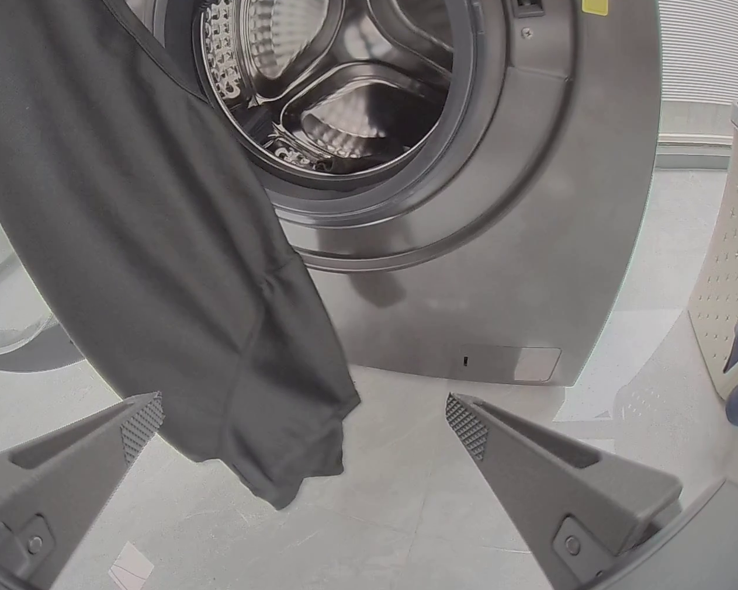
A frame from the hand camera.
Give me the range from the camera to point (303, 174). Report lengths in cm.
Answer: Depth: 35.7 centimeters.
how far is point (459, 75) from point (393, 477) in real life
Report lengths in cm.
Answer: 45.5 centimeters
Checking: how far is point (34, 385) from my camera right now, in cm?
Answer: I'd estimate 58.5 centimeters.
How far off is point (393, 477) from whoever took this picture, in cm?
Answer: Looks like 39.7 centimeters.
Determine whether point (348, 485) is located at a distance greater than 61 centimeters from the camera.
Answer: No
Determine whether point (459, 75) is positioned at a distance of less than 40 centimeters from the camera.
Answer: Yes
